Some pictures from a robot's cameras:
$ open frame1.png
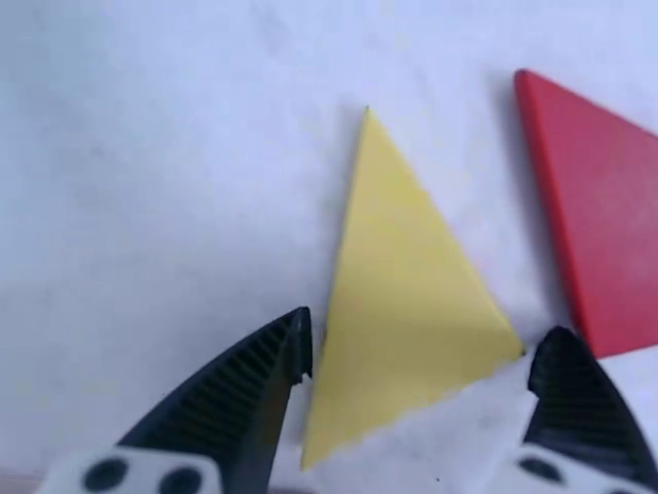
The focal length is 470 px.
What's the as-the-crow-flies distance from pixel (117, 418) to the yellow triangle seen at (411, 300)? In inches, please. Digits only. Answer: 4.3
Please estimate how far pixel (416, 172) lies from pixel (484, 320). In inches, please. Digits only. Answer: 1.7
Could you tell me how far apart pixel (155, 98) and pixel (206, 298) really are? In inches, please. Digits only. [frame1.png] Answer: 2.2
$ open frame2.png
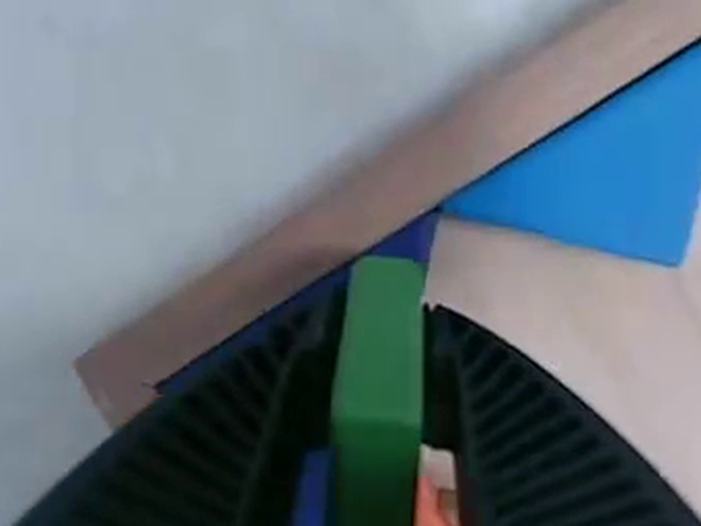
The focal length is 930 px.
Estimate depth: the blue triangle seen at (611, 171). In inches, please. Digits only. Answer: 5.4
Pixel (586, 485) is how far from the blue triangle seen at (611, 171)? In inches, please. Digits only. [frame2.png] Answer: 2.3
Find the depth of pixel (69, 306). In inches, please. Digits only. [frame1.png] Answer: 5.8
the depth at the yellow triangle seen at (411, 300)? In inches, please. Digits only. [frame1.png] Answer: 4.8
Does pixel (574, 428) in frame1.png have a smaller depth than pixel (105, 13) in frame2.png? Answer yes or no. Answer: Yes
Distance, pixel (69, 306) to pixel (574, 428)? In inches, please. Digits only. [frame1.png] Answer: 5.5
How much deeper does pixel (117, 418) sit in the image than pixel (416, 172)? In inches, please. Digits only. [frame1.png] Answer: 1.8
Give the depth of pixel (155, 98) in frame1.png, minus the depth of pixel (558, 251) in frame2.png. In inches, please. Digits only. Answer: -1.0
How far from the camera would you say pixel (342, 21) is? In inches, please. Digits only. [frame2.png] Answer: 5.7
